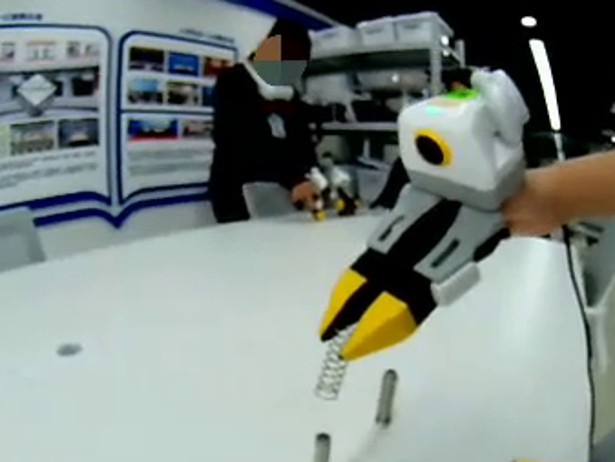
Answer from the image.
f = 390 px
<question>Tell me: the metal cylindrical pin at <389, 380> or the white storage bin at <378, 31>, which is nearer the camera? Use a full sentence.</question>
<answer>Looking at the metal cylindrical pin at <389, 380> and the white storage bin at <378, 31>, what sits nearer the lens is the metal cylindrical pin.</answer>
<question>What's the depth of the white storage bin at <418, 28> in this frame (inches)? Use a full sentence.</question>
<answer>By my estimate, the white storage bin at <418, 28> is 75in from the camera.</answer>
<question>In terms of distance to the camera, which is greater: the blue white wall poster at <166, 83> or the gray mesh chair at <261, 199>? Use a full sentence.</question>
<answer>Of the blue white wall poster at <166, 83> and the gray mesh chair at <261, 199>, the one sitting further away is the blue white wall poster.</answer>
